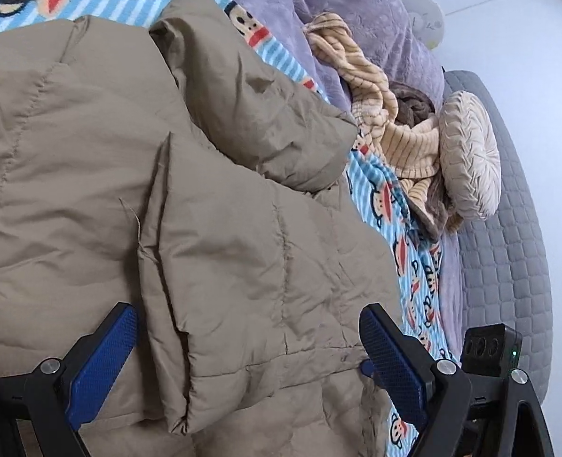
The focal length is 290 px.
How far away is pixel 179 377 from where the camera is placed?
10.2 cm

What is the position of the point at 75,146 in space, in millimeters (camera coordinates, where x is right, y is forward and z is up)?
(-87, 97, 35)

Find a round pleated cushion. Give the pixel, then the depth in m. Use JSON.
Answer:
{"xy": [469, 153], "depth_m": 0.591}

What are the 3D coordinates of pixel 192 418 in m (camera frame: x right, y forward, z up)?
(-0.034, 0.098, -0.079)

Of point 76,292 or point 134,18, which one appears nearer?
point 76,292

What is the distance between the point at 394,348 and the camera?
0.085 meters

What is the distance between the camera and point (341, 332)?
239 millimetres

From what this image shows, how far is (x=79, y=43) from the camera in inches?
4.09

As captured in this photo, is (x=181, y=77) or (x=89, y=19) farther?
(x=181, y=77)

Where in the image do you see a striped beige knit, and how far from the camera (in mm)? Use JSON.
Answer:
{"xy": [395, 129], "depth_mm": 582}

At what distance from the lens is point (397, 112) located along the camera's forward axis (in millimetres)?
613

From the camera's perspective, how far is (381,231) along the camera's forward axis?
503mm

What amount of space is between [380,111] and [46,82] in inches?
23.70

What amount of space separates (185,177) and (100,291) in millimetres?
63

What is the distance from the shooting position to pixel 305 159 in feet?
0.837

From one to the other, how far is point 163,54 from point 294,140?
0.419 ft

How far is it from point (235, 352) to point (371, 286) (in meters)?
0.212

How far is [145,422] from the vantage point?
11.2cm

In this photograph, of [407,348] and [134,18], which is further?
[134,18]
